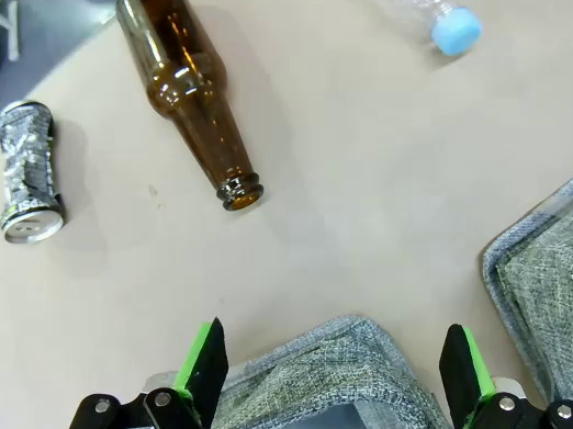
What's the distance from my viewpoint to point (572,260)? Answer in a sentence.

Point (572,260) sits 12.8 cm from the camera.

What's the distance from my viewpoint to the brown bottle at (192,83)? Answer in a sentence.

The brown bottle at (192,83) sits 23.0 cm from the camera.

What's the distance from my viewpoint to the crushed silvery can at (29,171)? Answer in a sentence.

The crushed silvery can at (29,171) sits 25.7 cm from the camera.

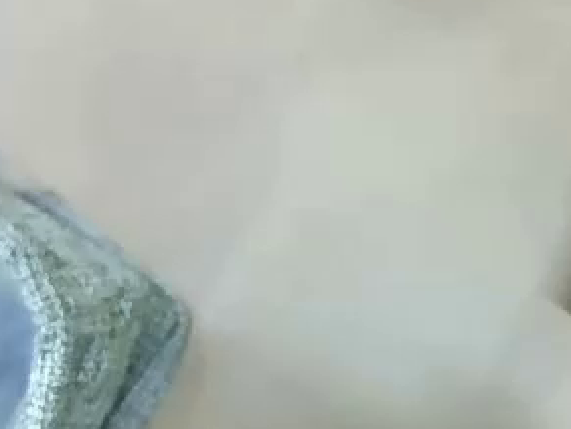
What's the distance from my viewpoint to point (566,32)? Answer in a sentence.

Point (566,32) sits 26.8 cm from the camera.

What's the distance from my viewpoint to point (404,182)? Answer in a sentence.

Point (404,182) sits 25.9 cm from the camera.

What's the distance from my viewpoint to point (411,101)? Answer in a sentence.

Point (411,101) sits 26.4 cm from the camera.

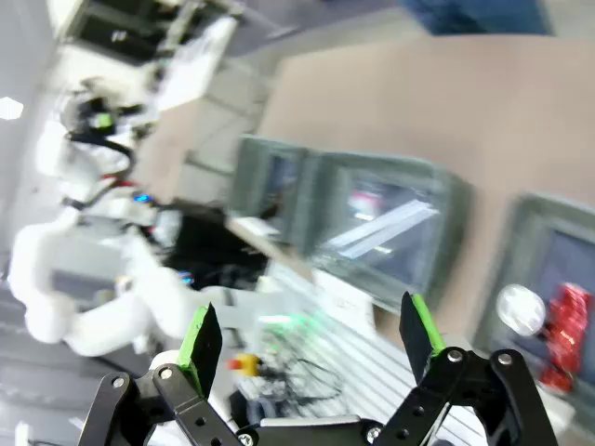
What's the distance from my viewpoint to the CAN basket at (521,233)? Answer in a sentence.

The CAN basket at (521,233) sits 37.4 cm from the camera.

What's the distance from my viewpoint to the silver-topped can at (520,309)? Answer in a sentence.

The silver-topped can at (520,309) sits 34.2 cm from the camera.

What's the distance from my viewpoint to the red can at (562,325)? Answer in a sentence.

The red can at (562,325) sits 30.8 cm from the camera.

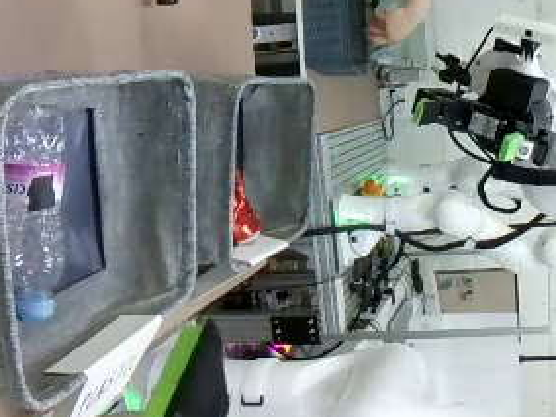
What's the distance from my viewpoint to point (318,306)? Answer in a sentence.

Point (318,306) sits 216.4 cm from the camera.

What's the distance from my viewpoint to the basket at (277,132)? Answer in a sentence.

The basket at (277,132) sits 104.5 cm from the camera.

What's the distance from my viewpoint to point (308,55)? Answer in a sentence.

Point (308,55) sits 198.2 cm from the camera.

